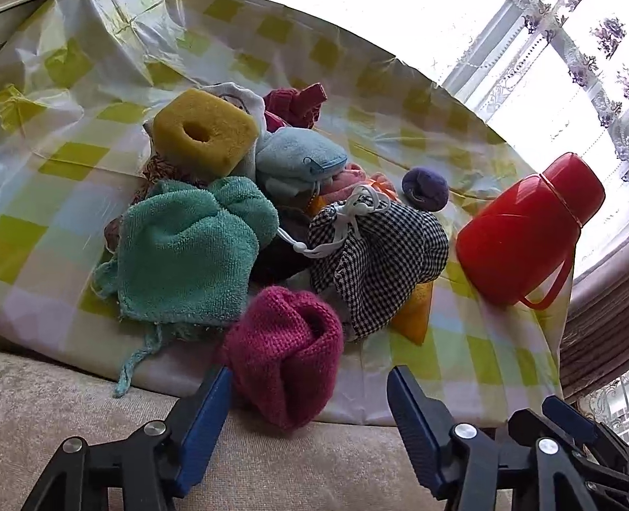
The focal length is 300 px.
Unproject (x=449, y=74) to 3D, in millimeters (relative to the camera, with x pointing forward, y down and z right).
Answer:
(643, -487, 353)

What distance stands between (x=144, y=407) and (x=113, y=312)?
6.3cm

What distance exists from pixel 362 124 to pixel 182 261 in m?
0.474

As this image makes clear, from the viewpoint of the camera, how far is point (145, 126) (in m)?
0.191

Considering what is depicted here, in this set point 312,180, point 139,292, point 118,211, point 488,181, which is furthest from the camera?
point 488,181

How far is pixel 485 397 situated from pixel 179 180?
32.3 cm

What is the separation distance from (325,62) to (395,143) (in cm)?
20.7

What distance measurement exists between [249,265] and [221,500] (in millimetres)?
118

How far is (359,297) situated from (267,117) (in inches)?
8.65

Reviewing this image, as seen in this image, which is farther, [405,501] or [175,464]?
[405,501]

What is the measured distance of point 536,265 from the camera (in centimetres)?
30.5

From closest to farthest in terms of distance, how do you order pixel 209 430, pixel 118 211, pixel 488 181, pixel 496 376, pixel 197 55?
1. pixel 209 430
2. pixel 118 211
3. pixel 496 376
4. pixel 197 55
5. pixel 488 181

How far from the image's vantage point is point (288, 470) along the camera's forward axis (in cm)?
10.2

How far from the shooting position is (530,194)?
302 mm

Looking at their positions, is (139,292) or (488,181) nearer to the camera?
(139,292)

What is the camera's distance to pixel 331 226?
0.627 ft

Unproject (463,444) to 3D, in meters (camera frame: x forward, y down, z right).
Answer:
(0.064, 0.050, 0.042)

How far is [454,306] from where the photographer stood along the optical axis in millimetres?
309

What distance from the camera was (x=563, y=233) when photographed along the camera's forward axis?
0.276 metres

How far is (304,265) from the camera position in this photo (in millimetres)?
212

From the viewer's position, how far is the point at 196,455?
6.9 centimetres

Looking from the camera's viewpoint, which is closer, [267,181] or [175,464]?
[175,464]

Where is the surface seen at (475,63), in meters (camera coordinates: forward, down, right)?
(0.585, -0.506, 0.407)
